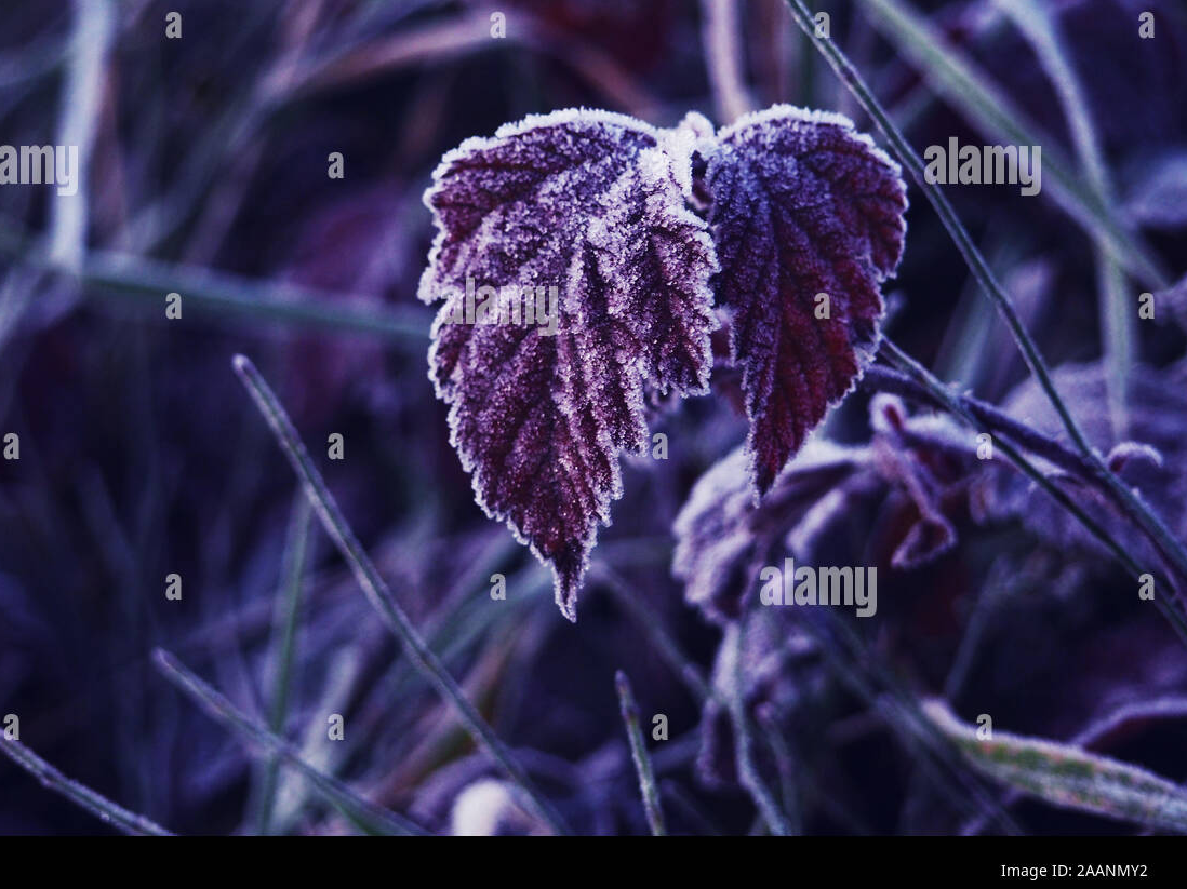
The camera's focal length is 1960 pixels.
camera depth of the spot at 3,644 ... 0.344 metres.
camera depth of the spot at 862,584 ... 0.266 metres.
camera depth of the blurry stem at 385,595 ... 0.234 metres.
